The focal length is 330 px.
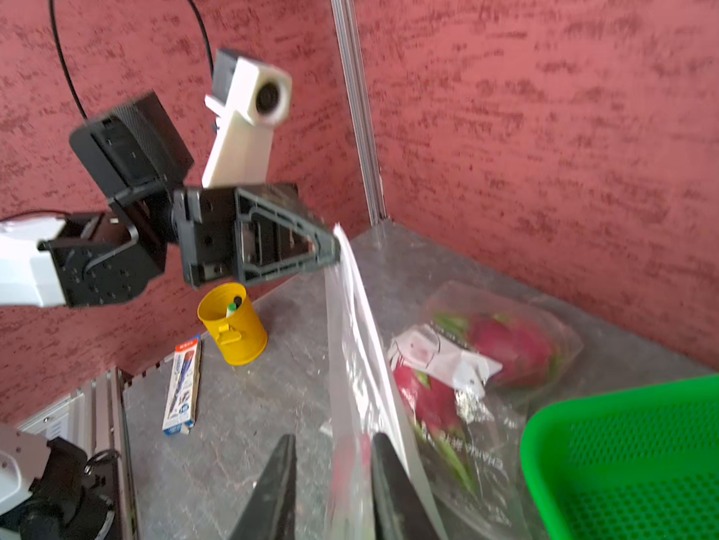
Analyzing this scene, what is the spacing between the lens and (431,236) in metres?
0.835

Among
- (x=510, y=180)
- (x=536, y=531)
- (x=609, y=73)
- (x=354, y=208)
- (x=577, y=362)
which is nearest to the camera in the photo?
(x=536, y=531)

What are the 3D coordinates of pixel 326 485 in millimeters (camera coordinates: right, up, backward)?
(-47, -269, -444)

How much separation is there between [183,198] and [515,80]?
493 mm

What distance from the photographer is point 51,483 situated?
35.3 cm

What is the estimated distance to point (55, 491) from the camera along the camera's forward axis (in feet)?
1.163

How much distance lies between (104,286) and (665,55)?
0.581 m

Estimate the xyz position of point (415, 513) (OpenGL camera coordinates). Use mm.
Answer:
(11, -45, -68)

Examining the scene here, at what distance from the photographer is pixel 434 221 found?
2.623ft

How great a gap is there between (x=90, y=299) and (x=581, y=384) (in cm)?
59.7

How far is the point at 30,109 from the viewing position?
452 millimetres

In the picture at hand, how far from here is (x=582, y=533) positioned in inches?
14.50

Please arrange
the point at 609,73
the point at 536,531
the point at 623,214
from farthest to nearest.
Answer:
1. the point at 623,214
2. the point at 609,73
3. the point at 536,531

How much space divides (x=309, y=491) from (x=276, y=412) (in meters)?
0.131

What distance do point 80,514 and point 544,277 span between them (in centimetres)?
78.0

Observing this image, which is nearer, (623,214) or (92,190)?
(623,214)

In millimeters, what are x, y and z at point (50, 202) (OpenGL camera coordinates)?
(-516, 105, -506)

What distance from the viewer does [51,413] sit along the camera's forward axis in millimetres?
607

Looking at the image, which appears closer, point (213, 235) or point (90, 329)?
point (213, 235)

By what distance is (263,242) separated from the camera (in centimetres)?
22.5

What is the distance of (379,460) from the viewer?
82 millimetres

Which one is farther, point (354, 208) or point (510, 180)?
point (354, 208)

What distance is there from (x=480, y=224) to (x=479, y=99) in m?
0.226
